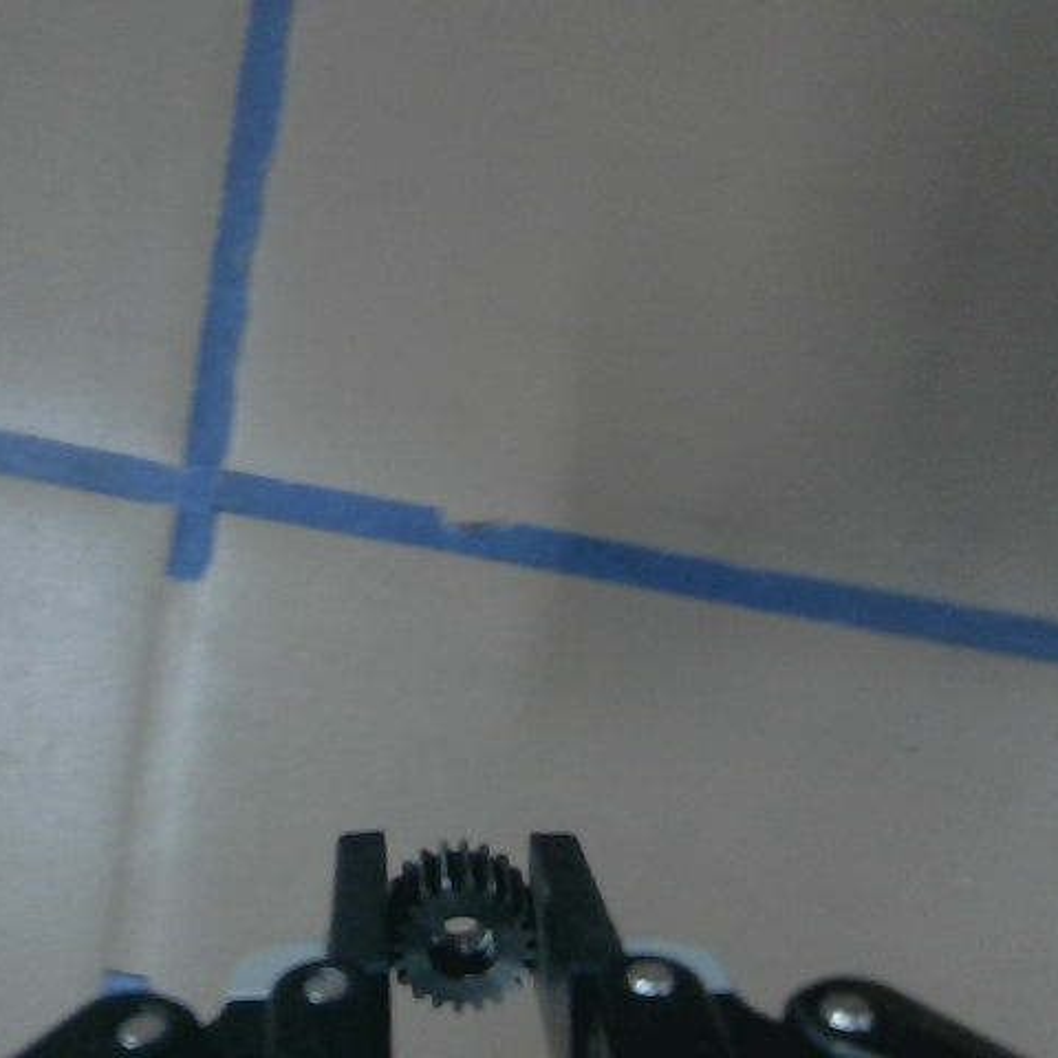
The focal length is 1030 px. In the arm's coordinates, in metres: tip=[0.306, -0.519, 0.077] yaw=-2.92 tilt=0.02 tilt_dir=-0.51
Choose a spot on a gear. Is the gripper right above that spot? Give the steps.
Gear: pixel (461, 920)
Spot straight below the gripper: (438, 740)
Gap right in the picture: about 0.000 m
Gap up in the picture: about 0.007 m, after correcting for the viewing angle (in raw pixels, the point is below the landing spot)
Picture right, in the arm's axes = (cos(yaw), sin(yaw)) = (cos(-2.92), sin(-2.92)) = (-0.976, -0.220)
Picture up, in the arm's axes = (-sin(yaw), cos(yaw)) = (0.220, -0.976)
Move = gap right * picture right + gap up * picture up = 0.000 * (-0.976, -0.220) + 0.007 * (0.220, -0.976) = (0.002, -0.007) m
Goal = tip + move = (0.306, -0.519) + (0.002, -0.007) = (0.308, -0.526) m
Distance to move = sqrt(0.002^2 + (-0.007)^2) = 0.007 m
Lined up (within 0.02 m)? 0.007 < 0.02, so yes
